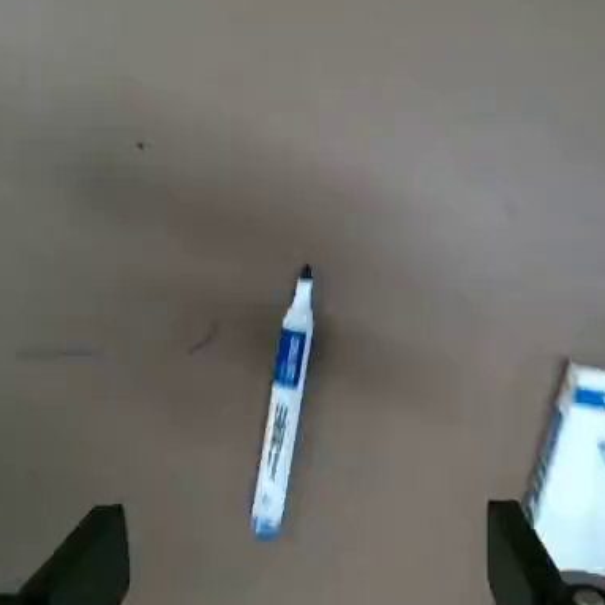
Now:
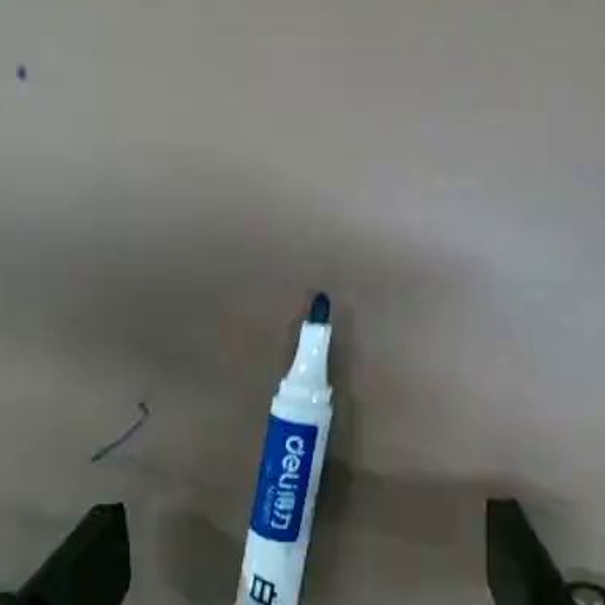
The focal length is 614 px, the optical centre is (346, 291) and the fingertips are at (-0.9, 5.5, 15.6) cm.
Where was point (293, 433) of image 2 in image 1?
[293, 336]
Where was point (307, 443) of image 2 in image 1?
[300, 341]
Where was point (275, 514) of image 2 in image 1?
[286, 375]
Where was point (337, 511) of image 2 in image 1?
[322, 357]
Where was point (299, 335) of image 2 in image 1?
[296, 286]
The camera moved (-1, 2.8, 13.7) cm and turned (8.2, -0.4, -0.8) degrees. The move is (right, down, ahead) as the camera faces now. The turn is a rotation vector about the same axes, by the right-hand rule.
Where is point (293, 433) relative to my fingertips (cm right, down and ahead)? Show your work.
In image 1: (293, 336)
Lens distortion: small
With the camera's turn undone = (293, 336) rotated by (-8.2, 0.4, 0.8) degrees = (295, 425)
Parallax in y = 425 − 433 = -8 px, too small to triangulate
Estimated depth ≈ 14.2 cm
Right of the camera = (x − centre x) × depth ÷ focal length = (293 − 346) × 14.2 ÷ 614 = -1.2 cm
Down from the camera = (y − centre y) × depth ÷ focal length = (433 − 291) × 14.2 ÷ 614 = 3.3 cm
Offset = (right, down, depth) − fingertips = (-1.2, 3.3, 14.2) − (-0.9, 5.5, 15.6) = (-0.3, -2.2, -1.4) cm
If I closed now, would that point be between the fingertips? no
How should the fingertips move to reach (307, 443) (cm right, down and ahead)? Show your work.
In image 1: (300, 341)
Lens distortion: small, but the point shifts too little to triangulate reliably
Estimated depth ≈ 14.2 cm
Right of the camera = (x − centre x) × depth ÷ focal length = (307 − 346) × 14.2 ÷ 614 = -0.9 cm
Down from the camera = (y − centre y) × depth ÷ focal length = (443 − 291) × 14.2 ÷ 614 = 3.5 cm
Offset = (right, down, depth) − fingertips = (-0.9, 3.5, 14.2) − (-0.9, 5.5, 15.6) = (0.0, -2.0, -1.4) cm
If I closed now, would that point be between the fingertips? no
